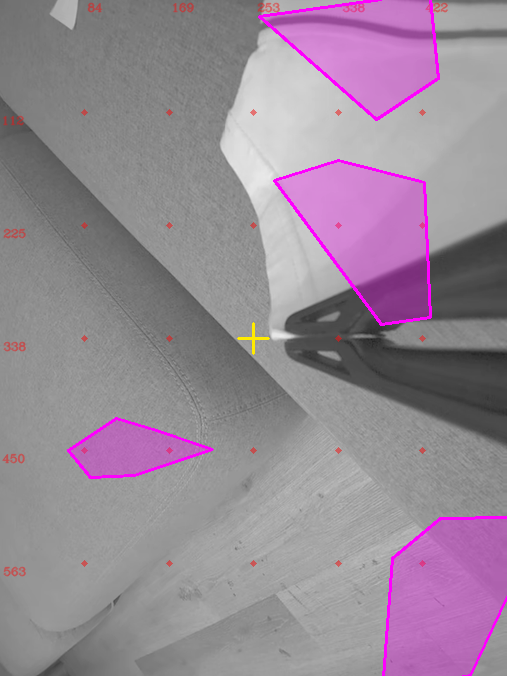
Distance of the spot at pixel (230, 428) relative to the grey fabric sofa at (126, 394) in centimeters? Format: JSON {"estimate_cm": 11.5}
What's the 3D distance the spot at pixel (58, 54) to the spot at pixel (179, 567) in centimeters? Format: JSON {"estimate_cm": 121.9}
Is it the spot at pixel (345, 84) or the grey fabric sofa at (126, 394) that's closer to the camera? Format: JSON {"estimate": "spot at pixel (345, 84)"}
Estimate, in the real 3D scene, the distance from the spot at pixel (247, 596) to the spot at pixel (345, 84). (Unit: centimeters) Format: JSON {"estimate_cm": 109.8}
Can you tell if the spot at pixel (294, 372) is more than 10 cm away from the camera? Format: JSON {"estimate": true}
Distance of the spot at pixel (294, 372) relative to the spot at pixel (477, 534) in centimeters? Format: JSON {"estimate_cm": 13.7}
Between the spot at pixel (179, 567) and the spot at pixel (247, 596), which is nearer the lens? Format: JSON {"estimate": "spot at pixel (247, 596)"}
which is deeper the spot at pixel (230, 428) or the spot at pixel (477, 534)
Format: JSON {"estimate": "spot at pixel (230, 428)"}
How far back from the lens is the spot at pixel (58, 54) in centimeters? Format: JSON {"estimate_cm": 26.4}
